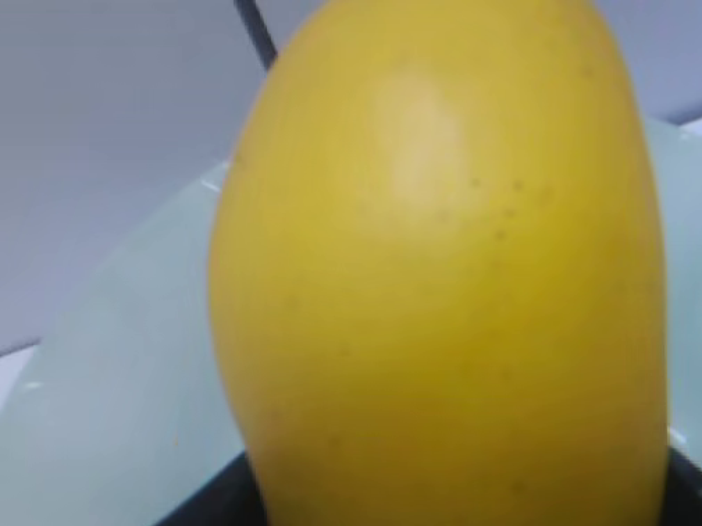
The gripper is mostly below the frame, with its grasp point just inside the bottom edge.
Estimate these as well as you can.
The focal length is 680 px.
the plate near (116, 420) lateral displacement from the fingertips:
83 mm left
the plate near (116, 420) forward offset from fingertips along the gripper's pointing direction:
46 mm
